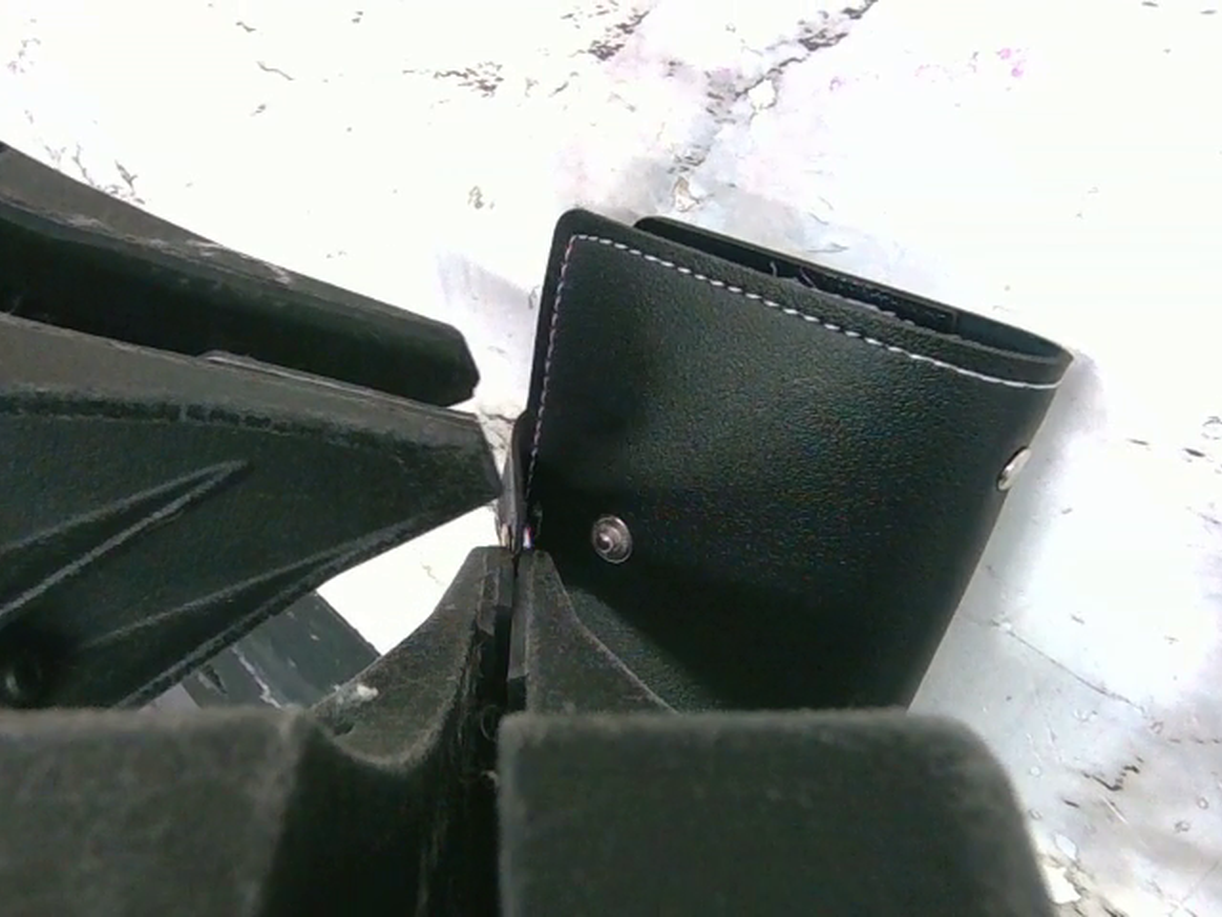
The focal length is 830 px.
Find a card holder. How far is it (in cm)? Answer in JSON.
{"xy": [781, 421], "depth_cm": 12.2}
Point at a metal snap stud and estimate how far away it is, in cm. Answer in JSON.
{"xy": [611, 535], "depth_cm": 14.5}
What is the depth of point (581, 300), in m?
0.14
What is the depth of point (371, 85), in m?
0.19
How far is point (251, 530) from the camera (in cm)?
11.4
